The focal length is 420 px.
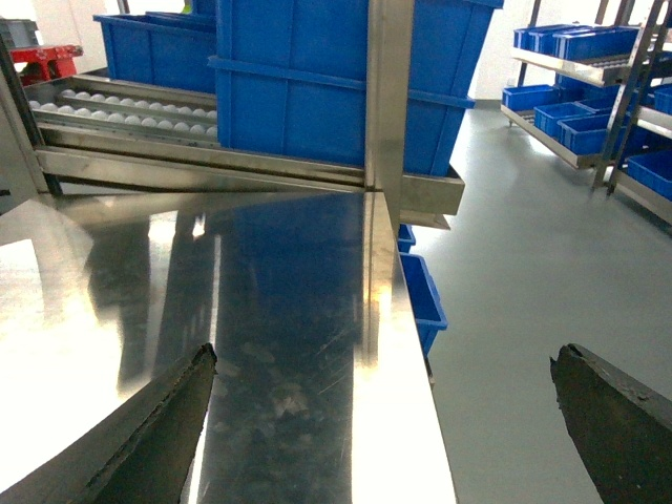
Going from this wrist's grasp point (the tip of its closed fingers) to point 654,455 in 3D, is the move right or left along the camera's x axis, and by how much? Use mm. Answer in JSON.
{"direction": "right", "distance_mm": 43}

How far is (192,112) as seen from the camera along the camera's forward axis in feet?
3.551

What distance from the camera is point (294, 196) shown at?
28.88 inches

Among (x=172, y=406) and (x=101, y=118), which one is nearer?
(x=172, y=406)

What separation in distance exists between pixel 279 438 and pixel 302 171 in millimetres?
553

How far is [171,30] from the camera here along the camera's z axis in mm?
1102

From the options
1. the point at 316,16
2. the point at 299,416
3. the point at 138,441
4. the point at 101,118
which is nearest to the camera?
the point at 138,441

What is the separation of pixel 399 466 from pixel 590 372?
248 mm

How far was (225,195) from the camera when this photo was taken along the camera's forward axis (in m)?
0.734

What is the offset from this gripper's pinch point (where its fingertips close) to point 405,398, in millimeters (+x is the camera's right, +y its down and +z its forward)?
(44, 92, 251)

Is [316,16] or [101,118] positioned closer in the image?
[316,16]

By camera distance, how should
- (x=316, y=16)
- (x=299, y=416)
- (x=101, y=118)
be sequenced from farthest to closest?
(x=101, y=118) → (x=316, y=16) → (x=299, y=416)

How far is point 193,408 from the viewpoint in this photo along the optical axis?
3.59 inches

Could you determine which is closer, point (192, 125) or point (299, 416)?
point (299, 416)

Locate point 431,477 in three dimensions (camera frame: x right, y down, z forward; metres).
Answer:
(0.062, 0.151, 0.292)

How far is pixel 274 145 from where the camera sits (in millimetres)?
812

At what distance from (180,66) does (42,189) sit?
589mm

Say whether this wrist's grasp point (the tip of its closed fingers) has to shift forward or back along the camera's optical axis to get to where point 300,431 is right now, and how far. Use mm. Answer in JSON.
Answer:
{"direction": "forward", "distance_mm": 222}

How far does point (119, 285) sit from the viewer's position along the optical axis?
492 mm

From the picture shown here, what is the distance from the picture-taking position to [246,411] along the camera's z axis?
339mm

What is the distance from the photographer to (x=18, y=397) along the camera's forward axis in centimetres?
34.9

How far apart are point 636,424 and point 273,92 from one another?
0.786m

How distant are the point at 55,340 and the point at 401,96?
57.2 centimetres

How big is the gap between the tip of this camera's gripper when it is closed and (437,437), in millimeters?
254

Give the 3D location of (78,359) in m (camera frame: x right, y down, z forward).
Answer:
(-0.245, 0.091, 0.386)

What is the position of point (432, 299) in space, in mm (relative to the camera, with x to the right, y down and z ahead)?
(255, 109, 1192)

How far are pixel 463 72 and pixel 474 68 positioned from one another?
0.060 ft
